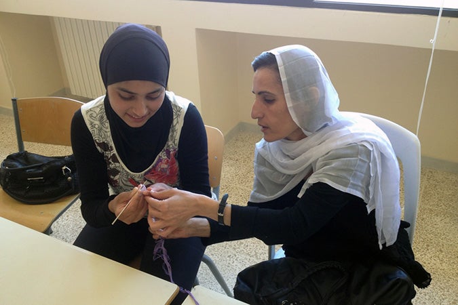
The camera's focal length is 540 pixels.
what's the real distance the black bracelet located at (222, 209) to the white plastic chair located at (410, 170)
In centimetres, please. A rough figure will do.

Roughly 39 centimetres in a straight line.

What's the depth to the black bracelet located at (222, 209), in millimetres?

It's about 992 millimetres away.

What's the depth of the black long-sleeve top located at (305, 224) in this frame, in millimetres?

Maybe 971 millimetres.

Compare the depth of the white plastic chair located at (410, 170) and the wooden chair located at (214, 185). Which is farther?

Looks like the wooden chair.

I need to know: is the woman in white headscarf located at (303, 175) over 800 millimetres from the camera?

yes

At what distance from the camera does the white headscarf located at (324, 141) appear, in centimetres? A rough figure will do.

About 101 centimetres.

